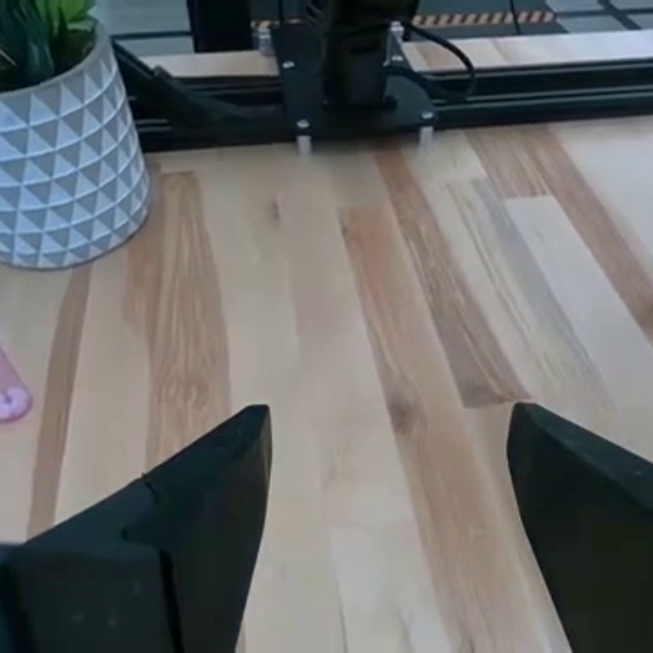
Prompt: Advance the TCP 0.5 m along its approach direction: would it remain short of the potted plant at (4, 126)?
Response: no

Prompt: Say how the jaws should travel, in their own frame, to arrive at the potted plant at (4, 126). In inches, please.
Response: 7.7 in to the left, then 1.9 in up, then 9.6 in forward

